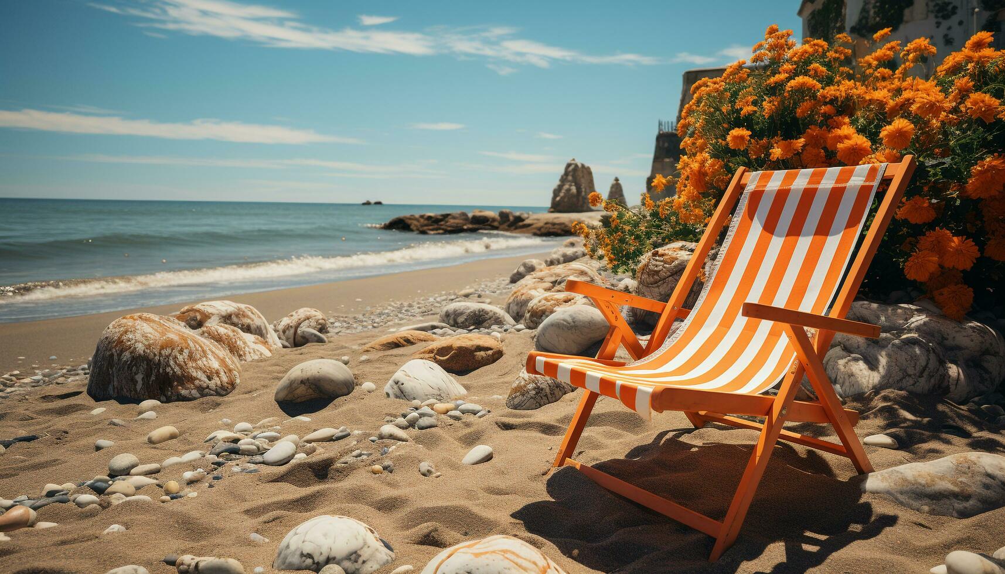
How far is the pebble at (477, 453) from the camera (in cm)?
259.4
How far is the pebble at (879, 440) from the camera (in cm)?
250.2
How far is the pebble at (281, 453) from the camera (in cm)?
265.0
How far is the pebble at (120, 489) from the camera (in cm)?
235.9
